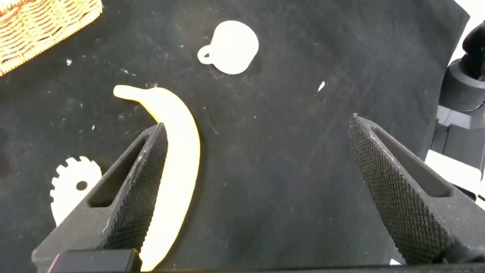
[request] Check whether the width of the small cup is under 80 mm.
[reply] Yes
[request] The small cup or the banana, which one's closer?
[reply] The banana sits closer.
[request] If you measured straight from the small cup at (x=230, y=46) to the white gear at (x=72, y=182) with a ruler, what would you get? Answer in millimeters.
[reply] My estimate is 215 mm.
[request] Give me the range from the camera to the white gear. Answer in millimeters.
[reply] 223 mm, roughly.
